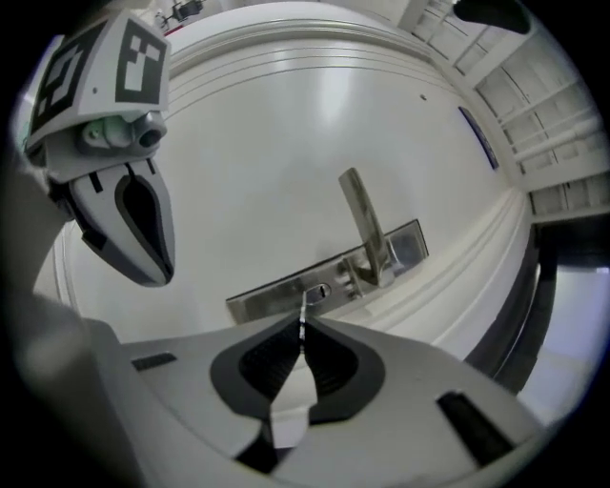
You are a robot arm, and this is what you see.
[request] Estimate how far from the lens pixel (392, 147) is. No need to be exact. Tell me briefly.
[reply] In camera coordinates, pixel (392, 147) has a depth of 218 mm.
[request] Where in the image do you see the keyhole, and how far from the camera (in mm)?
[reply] (322, 292), 185 mm
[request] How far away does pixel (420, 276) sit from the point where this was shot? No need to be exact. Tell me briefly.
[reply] The depth at pixel (420, 276) is 192 mm.
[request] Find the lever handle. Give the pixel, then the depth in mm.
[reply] (364, 224), 138 mm
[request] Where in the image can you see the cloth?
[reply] The camera can't see the cloth from here.
